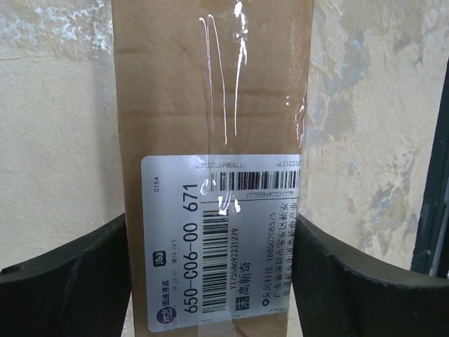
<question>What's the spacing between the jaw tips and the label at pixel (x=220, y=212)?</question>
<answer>Measured from the fingertips, the label at pixel (x=220, y=212) is 43 millimeters away.</answer>
